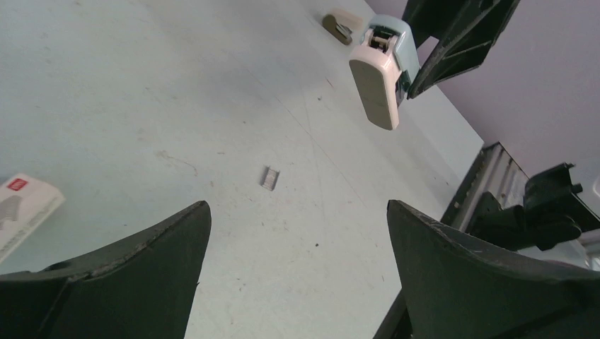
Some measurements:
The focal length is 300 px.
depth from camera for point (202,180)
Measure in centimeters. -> 28.8 cm
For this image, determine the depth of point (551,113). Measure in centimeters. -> 62.2 cm
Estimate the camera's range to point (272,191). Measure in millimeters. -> 323 mm
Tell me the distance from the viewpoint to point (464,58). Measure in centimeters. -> 26.2 cm
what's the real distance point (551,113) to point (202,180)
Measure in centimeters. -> 70.7 cm
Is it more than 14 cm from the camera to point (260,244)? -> yes
